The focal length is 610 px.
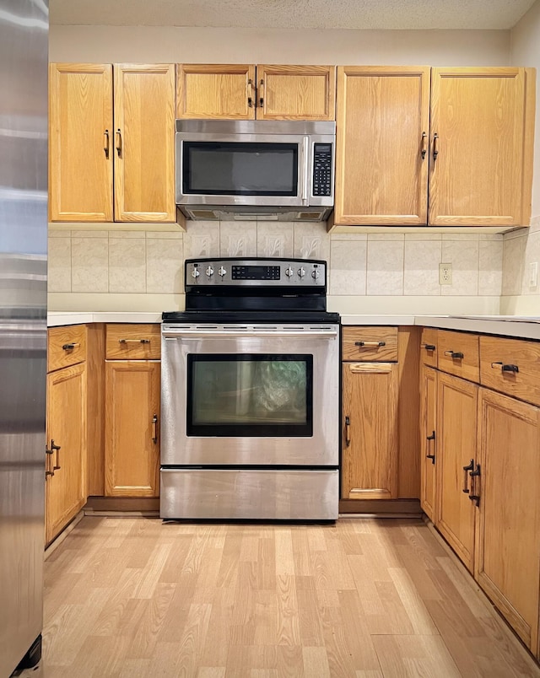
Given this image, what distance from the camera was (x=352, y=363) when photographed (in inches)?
103

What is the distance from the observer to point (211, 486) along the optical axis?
258 centimetres

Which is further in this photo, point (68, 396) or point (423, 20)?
point (423, 20)

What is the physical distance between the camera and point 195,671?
1483 millimetres

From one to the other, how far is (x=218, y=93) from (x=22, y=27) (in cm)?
167

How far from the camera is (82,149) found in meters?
2.78

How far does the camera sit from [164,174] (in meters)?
2.77

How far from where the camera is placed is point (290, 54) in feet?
9.91

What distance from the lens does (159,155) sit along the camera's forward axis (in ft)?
9.08

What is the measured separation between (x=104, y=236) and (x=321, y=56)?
1.41m

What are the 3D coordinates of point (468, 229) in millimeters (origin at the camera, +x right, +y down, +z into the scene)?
(951, -523, 2924)

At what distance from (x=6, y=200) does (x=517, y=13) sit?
2690 millimetres

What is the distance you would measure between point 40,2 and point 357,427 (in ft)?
6.33

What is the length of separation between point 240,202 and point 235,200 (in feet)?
0.08

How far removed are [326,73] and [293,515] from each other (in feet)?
6.42

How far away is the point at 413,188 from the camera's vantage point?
2795 millimetres

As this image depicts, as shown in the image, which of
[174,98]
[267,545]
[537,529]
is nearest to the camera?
[537,529]

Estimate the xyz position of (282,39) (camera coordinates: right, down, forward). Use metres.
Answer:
(0.06, -1.48, 3.02)

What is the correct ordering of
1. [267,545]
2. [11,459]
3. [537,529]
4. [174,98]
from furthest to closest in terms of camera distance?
[174,98] > [267,545] > [537,529] > [11,459]

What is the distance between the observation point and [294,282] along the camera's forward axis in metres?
3.00

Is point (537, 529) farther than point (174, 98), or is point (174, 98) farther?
point (174, 98)

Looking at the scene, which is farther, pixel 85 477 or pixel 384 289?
pixel 384 289

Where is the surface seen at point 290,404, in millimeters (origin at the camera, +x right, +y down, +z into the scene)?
(88, 280, 2613)
